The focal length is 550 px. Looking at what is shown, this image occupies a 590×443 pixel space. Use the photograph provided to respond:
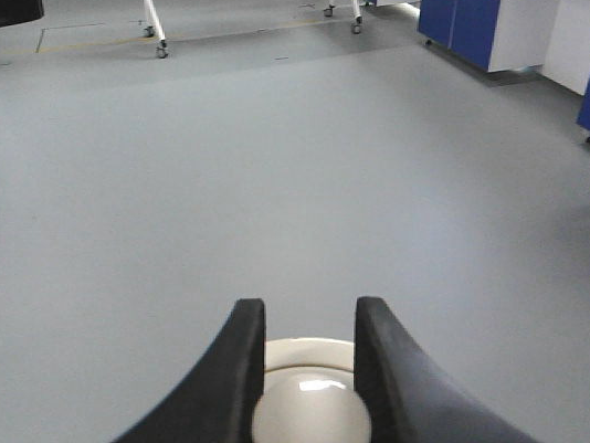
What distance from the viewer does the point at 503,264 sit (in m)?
1.681

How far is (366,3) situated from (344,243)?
10.353 ft

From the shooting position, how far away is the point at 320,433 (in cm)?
8.6

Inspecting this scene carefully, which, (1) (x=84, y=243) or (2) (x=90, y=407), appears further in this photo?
(1) (x=84, y=243)

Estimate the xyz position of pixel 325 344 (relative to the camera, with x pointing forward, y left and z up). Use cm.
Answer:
(17.8, -1.0, -3.9)

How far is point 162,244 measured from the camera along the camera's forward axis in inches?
70.16

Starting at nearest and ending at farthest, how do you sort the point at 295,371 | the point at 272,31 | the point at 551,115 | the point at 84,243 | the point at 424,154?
the point at 295,371 → the point at 84,243 → the point at 424,154 → the point at 551,115 → the point at 272,31

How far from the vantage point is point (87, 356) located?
55.24 inches

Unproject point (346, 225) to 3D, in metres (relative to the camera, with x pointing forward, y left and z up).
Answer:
(1.855, -0.176, -0.015)

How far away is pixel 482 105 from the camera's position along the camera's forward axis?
271.3 cm

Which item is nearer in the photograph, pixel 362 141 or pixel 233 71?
pixel 362 141

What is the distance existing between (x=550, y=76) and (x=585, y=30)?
0.318 m

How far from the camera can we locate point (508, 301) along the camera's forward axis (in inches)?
60.92

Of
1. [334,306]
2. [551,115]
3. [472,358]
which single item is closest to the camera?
[472,358]

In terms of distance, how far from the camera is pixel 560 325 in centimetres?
146.8

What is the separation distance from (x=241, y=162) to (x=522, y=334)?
1252 mm

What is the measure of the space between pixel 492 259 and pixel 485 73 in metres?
1.746

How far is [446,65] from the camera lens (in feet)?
10.487

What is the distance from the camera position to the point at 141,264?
66.85 inches

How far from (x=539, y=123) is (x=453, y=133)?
0.439 metres

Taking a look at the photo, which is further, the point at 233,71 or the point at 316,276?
the point at 233,71

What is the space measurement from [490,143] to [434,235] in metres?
0.780

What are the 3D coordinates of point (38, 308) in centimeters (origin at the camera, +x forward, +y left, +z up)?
(154.2, 70.2, -23.9)
